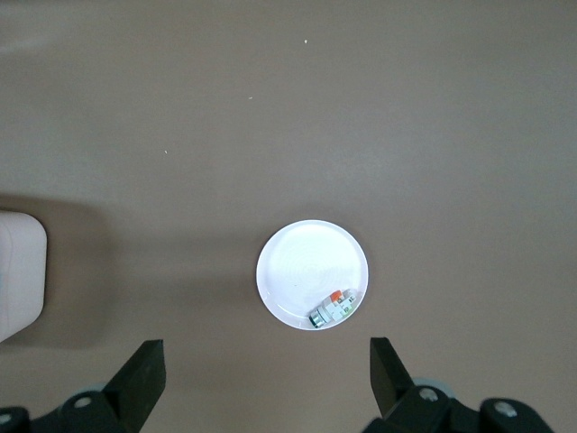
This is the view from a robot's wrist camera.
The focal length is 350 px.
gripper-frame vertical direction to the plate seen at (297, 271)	down
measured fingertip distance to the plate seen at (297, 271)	17 in
